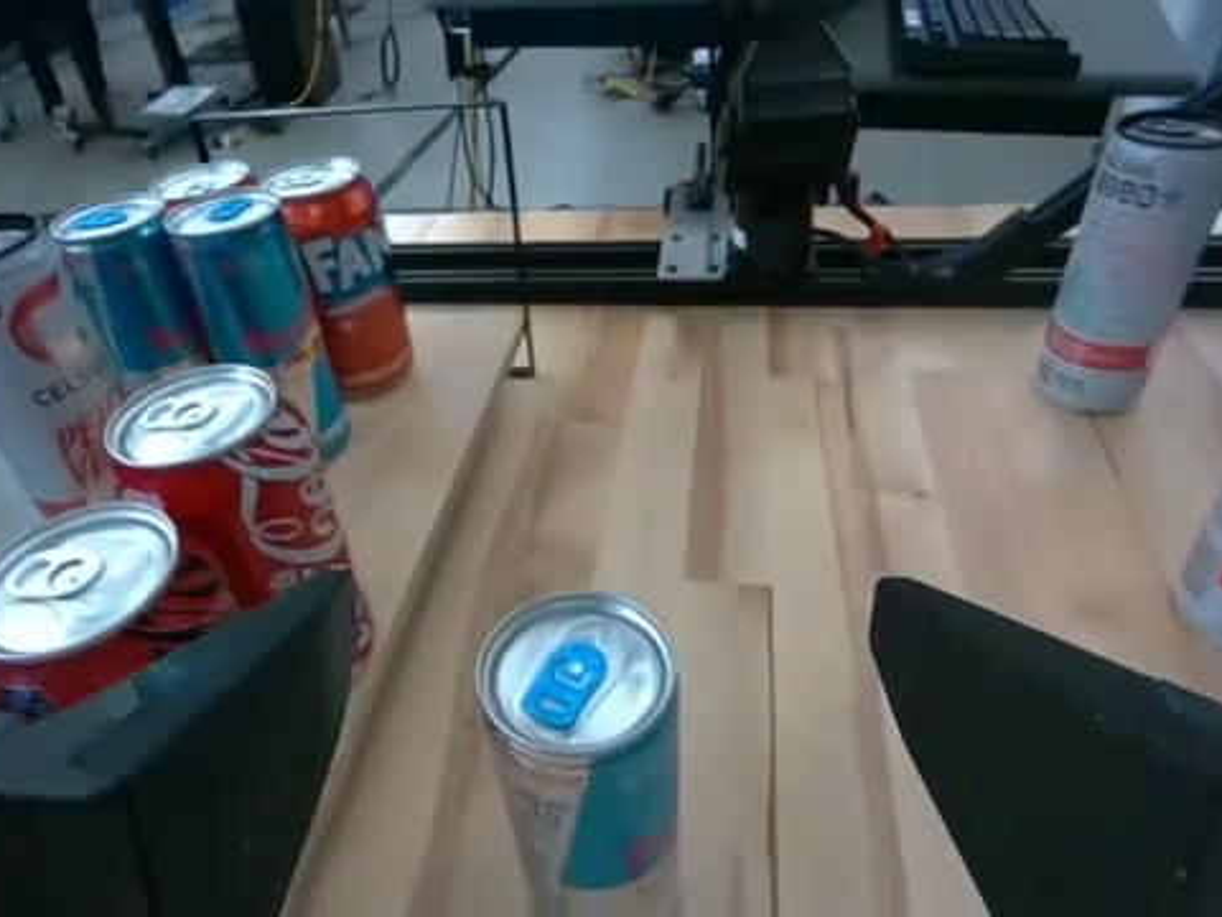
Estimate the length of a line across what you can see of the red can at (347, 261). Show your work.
Real size ≈ 12.7 cm
Endpoints: (308, 161), (394, 382)
Size in pixels = √((394 − 308)² + (382 − 161)²) = 237 px
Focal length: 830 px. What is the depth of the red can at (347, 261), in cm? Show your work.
Depth = focal length × real size / size in pixels = 830 × 12.7 / 237 = 44.5 cm
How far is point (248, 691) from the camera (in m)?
0.075
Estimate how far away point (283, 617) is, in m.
0.089
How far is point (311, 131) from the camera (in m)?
3.717
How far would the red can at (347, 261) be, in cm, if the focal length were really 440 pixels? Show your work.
Depth = focal length × real size / size in pixels = 440 × 12.7 / 237 = 23.6 cm
